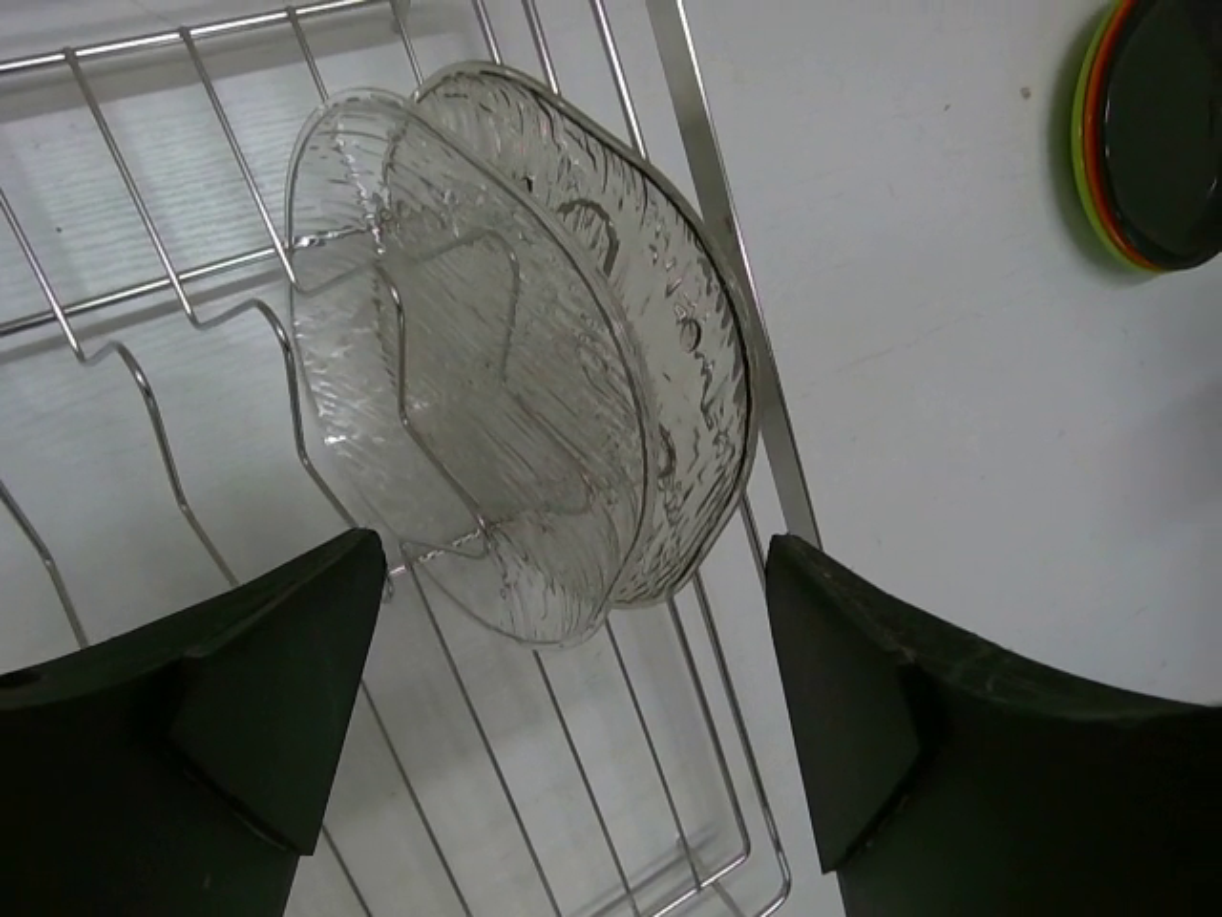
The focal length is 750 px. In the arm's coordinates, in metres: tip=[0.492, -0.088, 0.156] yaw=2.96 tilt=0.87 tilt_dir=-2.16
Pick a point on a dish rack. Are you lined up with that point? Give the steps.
Dish rack: at (646, 820)
Spot straight below the gripper: (427, 475)
Gap right in the picture ≈ 0.096 m
Gap up in the picture ≈ -0.165 m
Picture right, in the arm's axes = (cos(yaw), sin(yaw)) = (cos(2.96), sin(2.96)) = (-0.984, 0.181)
Picture up, in the arm's axes = (-sin(yaw), cos(yaw)) = (-0.181, -0.984)
Move = gap right * picture right + gap up * picture up = 0.096 * (-0.984, 0.181) + (-0.165) * (-0.181, -0.984) = (-0.065, 0.180) m
Goal = tip + move = (0.492, -0.088) + (-0.065, 0.180) = (0.427, 0.092) m
Length of the move = sqrt((-0.065)^2 + 0.180^2) = 0.191 m
Lined up (within 0.02 m)? 0.191 >= 0.02, so no
